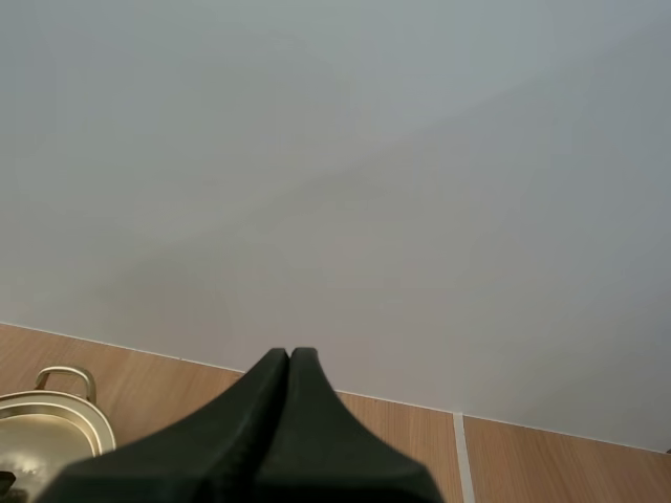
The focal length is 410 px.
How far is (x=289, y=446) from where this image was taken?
6.1 cm

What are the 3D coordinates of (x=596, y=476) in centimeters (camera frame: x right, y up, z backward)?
(29.4, -25.2, -45.8)

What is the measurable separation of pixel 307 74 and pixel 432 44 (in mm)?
84

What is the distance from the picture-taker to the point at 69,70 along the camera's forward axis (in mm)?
297

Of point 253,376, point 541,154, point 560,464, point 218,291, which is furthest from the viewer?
point 560,464

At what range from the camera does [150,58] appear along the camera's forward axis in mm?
284

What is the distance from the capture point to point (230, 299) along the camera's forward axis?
1.401 feet

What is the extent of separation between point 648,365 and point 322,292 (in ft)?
1.12

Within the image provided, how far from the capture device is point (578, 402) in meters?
0.46

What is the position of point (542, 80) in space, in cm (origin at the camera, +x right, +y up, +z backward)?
(13.3, 11.5, -26.3)

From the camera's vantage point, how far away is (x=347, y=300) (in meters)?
0.41

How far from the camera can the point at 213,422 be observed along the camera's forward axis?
0.07 m

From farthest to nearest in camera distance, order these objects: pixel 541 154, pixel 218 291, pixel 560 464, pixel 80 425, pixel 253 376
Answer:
pixel 560 464, pixel 218 291, pixel 80 425, pixel 541 154, pixel 253 376

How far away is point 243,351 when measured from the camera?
18.91 inches

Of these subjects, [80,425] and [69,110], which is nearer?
[69,110]

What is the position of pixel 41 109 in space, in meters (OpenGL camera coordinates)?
(-0.236, 0.116, -0.319)

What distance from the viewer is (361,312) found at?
0.41 metres

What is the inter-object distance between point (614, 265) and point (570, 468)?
26.6 centimetres

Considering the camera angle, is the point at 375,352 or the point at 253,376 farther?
the point at 375,352

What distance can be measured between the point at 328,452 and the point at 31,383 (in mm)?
531

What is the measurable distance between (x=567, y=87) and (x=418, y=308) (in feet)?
0.73

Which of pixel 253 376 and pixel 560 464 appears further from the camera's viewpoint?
pixel 560 464

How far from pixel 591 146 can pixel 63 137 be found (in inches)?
16.15
